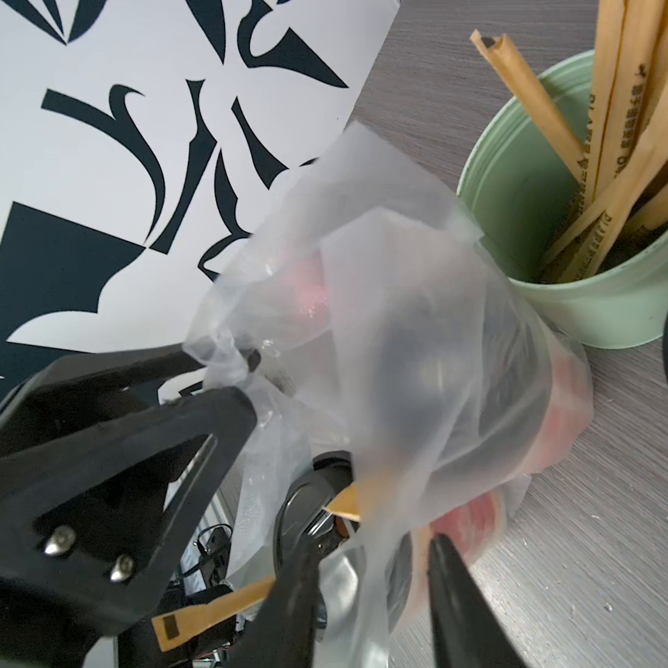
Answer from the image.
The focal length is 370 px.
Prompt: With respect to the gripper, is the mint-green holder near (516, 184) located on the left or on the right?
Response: Right.

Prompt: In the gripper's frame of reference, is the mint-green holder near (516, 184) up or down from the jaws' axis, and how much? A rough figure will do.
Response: Up by 6 cm.

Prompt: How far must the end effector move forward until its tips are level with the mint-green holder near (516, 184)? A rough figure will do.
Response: 17 cm.

